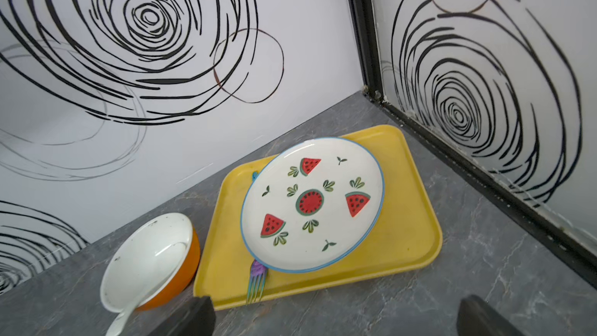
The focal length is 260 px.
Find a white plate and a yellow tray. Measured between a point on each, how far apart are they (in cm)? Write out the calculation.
White plate: pixel (300, 234), depth ≈ 33.4 cm
Yellow tray: pixel (402, 245), depth ≈ 29.7 cm
Difference in the image plane ≈ 12.3 cm
Depth difference = 33.4 - 29.7 = 3.7 cm
Distance = √(difference in the image plane² + depth difference²) = √(12.3² + 3.7²) = 12.8 cm
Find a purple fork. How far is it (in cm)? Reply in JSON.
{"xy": [259, 271], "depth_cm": 32.2}
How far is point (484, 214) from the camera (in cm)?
29.6
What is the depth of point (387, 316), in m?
0.26
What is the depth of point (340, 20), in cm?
47.4
